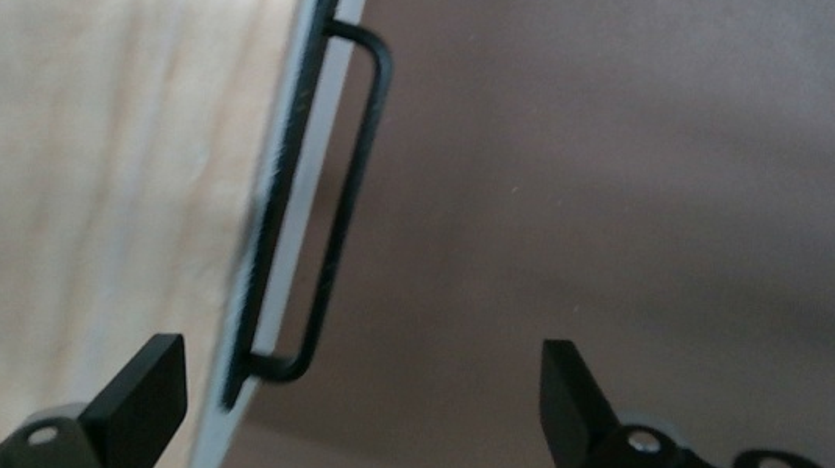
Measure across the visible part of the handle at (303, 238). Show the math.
Actual span ≈ 15.0 cm
Endpoints: (268, 380), (357, 26)
Span in pixels = √((357 - 268)² + (380 - 26)²) = 365 px
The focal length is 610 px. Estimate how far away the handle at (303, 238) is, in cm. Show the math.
Distance = focal length · actual span / span in pixels = 610 · 15.0 / 365 = 25.1 cm
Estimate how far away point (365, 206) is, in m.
0.424
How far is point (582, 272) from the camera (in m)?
0.424
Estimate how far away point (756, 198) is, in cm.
40.6
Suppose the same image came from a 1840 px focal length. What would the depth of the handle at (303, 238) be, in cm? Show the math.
Distance = focal length · actual span / span in pixels = 1840 · 15.0 / 365 = 75.6 cm
